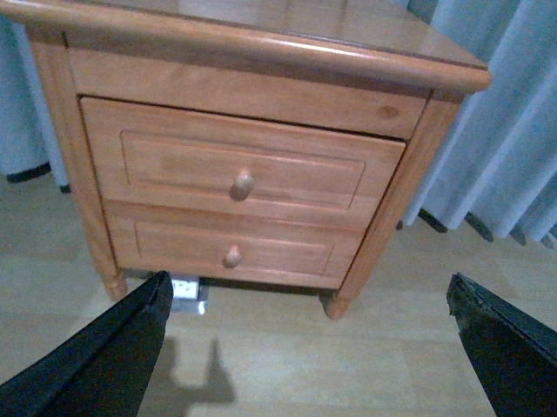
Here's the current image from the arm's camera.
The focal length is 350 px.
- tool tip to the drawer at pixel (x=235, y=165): 329 mm.
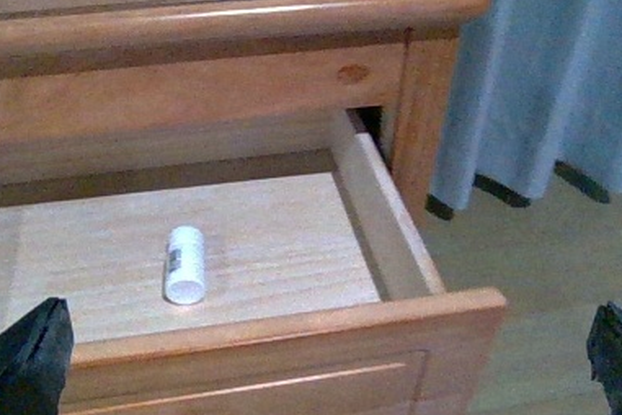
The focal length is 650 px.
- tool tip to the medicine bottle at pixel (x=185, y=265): 368 mm.
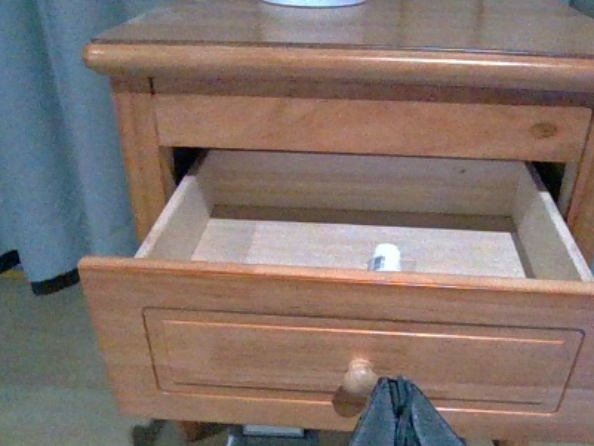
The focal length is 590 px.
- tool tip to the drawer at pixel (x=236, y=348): 311 mm.
